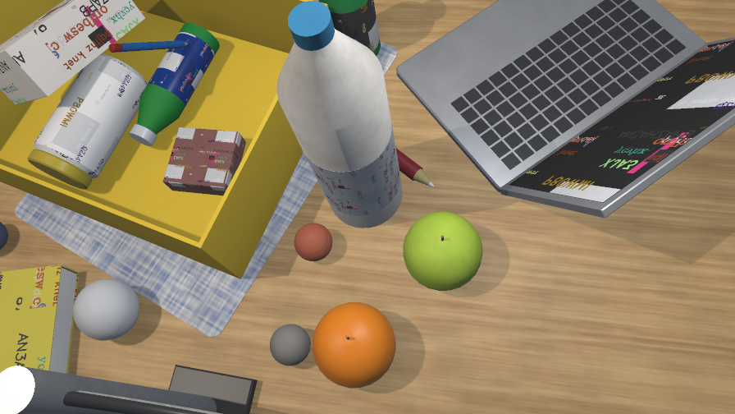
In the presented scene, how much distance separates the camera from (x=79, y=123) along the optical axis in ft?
2.220

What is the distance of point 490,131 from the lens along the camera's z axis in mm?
680

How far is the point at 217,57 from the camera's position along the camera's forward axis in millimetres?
780

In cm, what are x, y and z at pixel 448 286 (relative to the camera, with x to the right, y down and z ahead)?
(8.1, 8.0, 58.6)

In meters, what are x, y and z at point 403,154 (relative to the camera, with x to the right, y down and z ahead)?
(0.042, -0.062, 0.680)

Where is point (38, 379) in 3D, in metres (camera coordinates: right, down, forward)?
(-0.192, 0.100, 0.339)

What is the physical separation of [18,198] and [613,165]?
2.306ft

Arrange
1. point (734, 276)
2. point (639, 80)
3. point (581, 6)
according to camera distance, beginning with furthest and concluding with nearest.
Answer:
1. point (581, 6)
2. point (639, 80)
3. point (734, 276)

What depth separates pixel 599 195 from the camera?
1.624 ft

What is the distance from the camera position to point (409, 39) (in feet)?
2.485

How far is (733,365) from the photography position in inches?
22.48

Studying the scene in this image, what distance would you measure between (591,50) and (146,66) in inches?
22.70

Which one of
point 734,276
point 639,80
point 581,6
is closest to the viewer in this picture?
point 734,276

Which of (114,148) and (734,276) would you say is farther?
(114,148)

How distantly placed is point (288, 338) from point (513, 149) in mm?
328

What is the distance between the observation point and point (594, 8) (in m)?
0.725

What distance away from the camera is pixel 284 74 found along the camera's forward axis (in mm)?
452

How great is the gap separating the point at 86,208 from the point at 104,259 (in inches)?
3.48

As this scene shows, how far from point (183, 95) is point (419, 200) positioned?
0.323 meters

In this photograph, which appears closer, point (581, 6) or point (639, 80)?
point (639, 80)

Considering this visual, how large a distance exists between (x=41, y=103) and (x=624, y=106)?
74.4 cm

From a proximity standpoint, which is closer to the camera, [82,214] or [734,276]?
[734,276]

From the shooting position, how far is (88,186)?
70.4 cm
